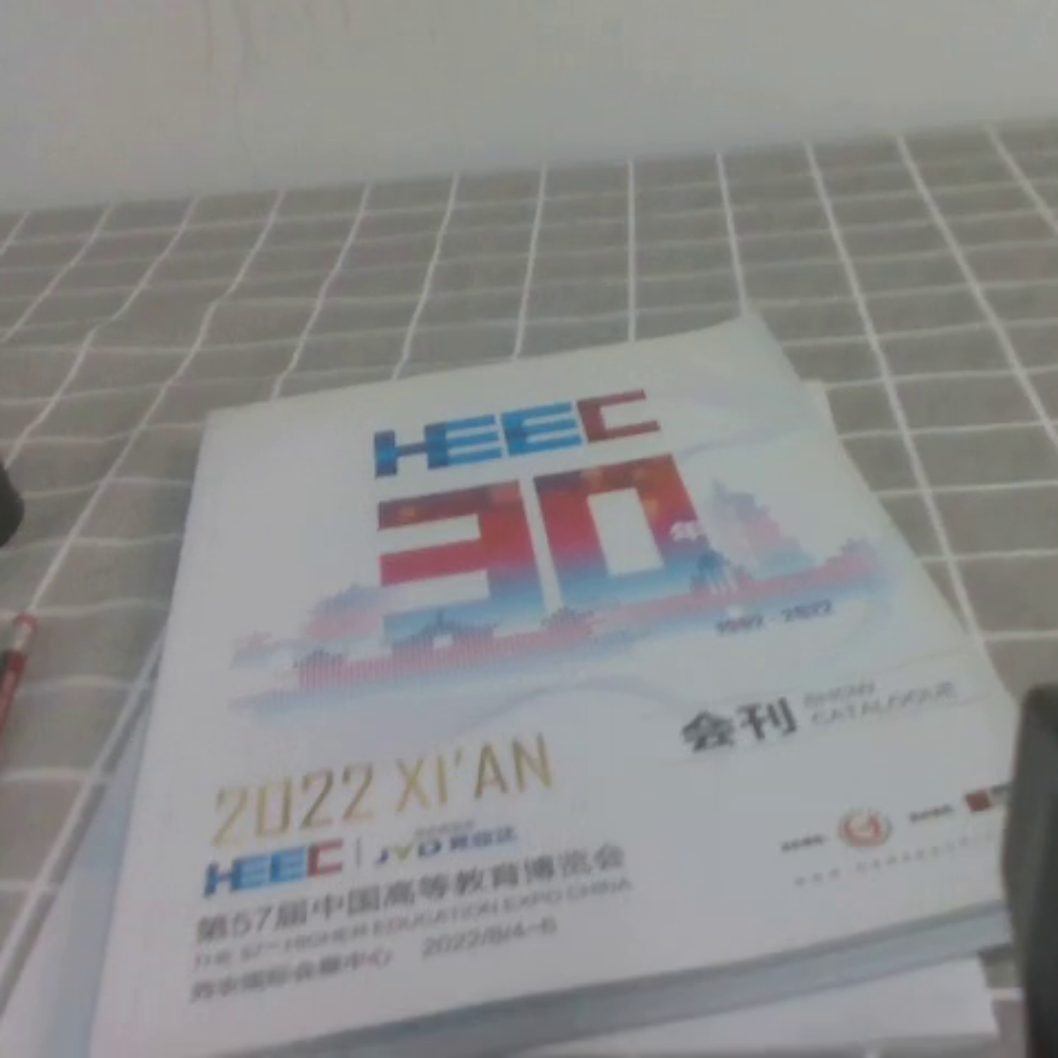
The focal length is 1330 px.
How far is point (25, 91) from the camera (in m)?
0.717
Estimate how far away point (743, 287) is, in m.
0.589
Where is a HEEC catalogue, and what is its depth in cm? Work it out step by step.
Position in the image: (558, 706)
Endpoints: (140, 769), (959, 627)
Size in pixels = √((959 - 140)² + (769 - 627)²) = 831 px
True size ≈ 21.1 cm
Distance from the camera = focal length × true size / size in pixels = 1330 × 21.1 / 831 = 33.8 cm
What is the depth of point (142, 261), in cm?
68.7
